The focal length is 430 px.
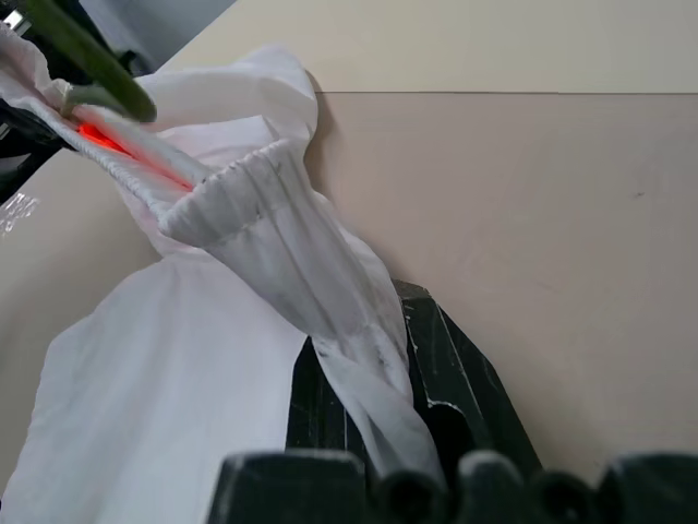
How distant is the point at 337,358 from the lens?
6.1 cm

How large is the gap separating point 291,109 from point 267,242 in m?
0.174

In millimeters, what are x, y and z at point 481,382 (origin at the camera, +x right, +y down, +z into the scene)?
(20, 17, 61)

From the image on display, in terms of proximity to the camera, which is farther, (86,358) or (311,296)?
(86,358)

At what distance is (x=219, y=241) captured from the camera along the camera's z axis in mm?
62

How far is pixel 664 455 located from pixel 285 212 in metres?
0.056

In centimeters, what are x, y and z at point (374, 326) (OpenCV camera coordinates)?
(0.5, 1.0, 6.4)

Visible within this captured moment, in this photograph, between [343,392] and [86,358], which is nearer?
[343,392]

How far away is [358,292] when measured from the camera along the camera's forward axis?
0.217 feet

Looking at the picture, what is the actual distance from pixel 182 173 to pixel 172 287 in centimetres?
14.0

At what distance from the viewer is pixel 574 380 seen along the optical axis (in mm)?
93

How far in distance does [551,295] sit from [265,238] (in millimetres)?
79

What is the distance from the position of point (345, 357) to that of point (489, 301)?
0.065 m

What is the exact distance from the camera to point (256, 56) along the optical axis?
0.860 feet

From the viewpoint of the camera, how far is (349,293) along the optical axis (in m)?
0.065

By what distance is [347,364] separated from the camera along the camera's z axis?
0.198 ft

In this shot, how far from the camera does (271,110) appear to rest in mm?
218

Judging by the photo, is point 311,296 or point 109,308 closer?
point 311,296

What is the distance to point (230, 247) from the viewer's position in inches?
2.45

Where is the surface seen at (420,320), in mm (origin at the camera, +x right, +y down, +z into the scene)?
(12, 9, 68)
